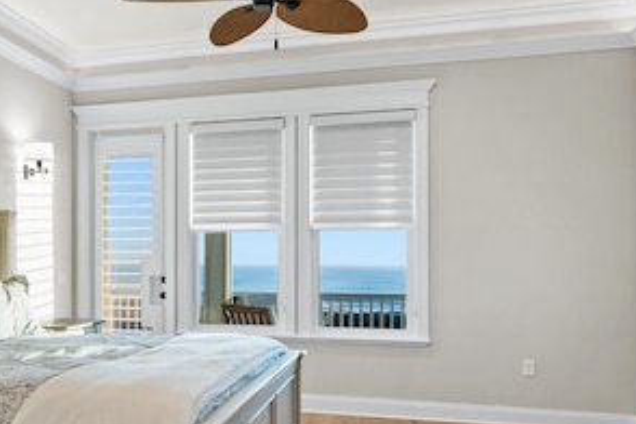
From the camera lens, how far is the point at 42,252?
4.87 metres

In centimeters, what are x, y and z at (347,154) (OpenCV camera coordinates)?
(19, -43, 526)

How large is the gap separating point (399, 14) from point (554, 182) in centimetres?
165

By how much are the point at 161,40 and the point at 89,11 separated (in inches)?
29.1

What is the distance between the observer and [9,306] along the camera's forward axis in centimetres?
367

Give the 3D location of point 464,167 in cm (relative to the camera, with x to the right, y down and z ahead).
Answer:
(103, -30, 514)

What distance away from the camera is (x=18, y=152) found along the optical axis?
4.60 meters

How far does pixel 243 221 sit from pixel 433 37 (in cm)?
198

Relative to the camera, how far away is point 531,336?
498 cm

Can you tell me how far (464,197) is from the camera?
5125 millimetres

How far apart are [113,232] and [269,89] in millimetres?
1795

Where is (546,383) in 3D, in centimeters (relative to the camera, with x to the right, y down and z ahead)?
(160, 126, 494)

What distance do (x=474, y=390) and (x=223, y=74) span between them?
315cm

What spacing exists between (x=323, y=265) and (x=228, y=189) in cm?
100

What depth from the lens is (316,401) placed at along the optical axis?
16.7 ft

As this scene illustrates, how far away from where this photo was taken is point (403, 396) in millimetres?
5029

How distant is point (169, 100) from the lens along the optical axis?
5419 millimetres

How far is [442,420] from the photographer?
497cm
